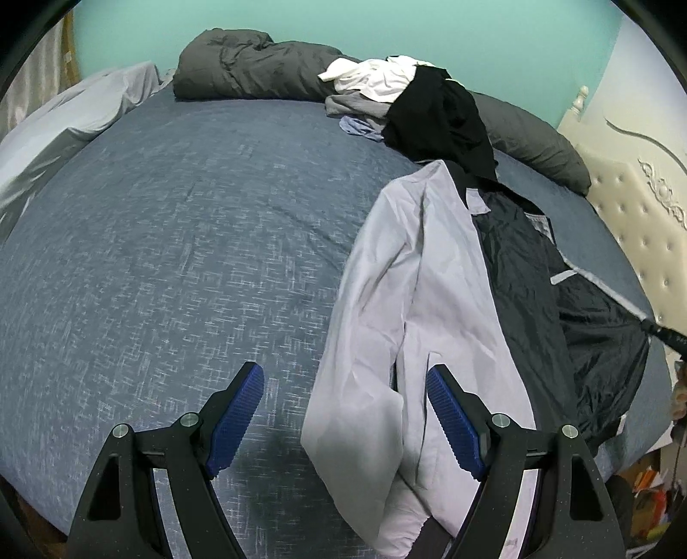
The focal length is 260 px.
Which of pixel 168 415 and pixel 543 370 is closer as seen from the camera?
pixel 168 415

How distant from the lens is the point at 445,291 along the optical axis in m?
0.291

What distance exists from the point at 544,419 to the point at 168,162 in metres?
0.763

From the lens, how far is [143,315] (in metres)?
0.234

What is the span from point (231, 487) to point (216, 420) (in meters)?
0.177

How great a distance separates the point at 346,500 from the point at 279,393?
0.390ft

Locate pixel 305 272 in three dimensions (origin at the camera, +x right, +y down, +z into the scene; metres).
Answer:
(-0.047, -0.023, 0.315)

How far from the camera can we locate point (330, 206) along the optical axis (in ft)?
1.280

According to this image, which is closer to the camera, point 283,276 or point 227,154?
point 283,276

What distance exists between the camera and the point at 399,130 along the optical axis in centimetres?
53.8

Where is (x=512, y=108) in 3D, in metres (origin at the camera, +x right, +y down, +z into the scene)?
(0.731, -0.803, 0.766)

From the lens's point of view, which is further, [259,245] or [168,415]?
[259,245]

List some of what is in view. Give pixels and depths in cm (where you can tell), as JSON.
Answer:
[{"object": "jacket", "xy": [434, 275], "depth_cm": 29.6}, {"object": "rolled dark grey duvet", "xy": [257, 69]}, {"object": "cream padded headboard", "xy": [635, 201]}, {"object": "blue bed", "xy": [171, 257], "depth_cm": 28.3}]

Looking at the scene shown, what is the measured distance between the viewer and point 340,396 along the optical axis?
0.205m

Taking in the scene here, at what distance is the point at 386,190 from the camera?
0.430 m

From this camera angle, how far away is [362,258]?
0.275m

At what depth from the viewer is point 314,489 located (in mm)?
185

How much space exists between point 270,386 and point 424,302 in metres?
0.190
